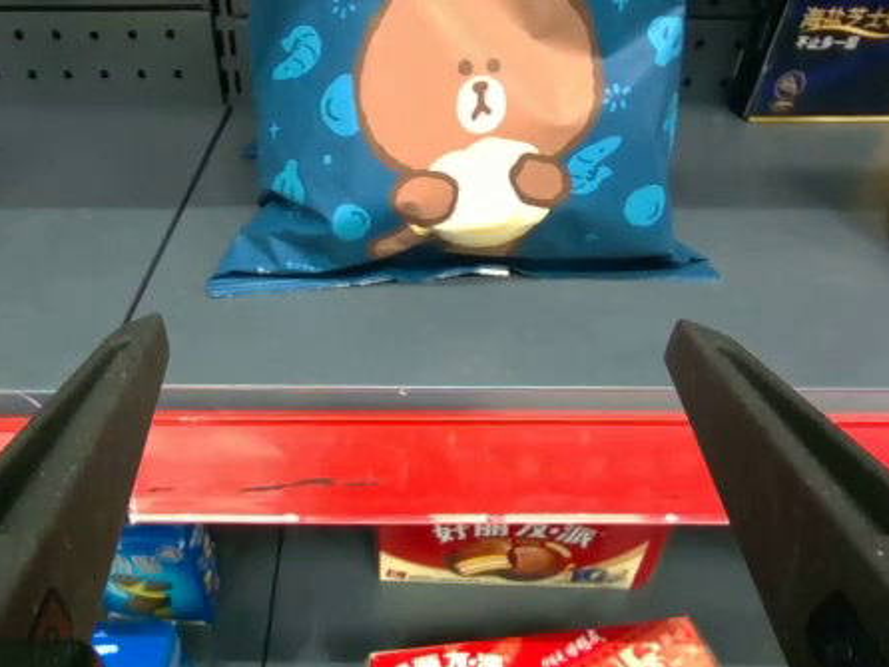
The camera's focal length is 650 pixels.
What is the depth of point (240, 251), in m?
0.28
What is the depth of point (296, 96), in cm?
26.1
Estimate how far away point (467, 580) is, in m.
0.64
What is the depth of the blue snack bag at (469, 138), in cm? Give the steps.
Physical span: about 17.3 cm
Endpoints: (256, 147), (674, 131)
Span in pixels = sqrt((674 - 256)^2 + (147 - 131)^2) = 418 px
Depth = focal length * physical span / span in pixels = 650 * 17.3 / 418 = 26.9 cm
